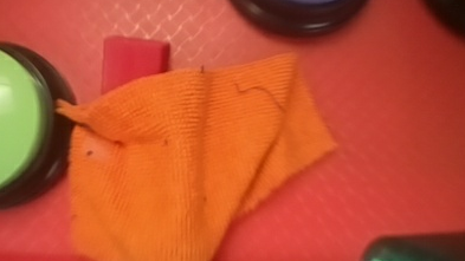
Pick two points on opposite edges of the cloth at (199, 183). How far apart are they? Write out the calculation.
True span: about 13.2 cm
Opposite edges: (72, 202), (312, 167)
Apparent span = sqrt((312 - 72)^2 + (202 - 167)^2) = 243 px
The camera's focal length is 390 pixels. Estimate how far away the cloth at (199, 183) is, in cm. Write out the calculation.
Distance = focal length * true span / apparent span = 390 * 13.2 / 243 = 21.2 cm
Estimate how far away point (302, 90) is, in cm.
21.7
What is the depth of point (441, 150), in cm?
22.2
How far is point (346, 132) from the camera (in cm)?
22.0
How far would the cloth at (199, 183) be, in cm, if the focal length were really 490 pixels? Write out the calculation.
Distance = focal length * true span / apparent span = 490 * 13.2 / 243 = 26.6 cm
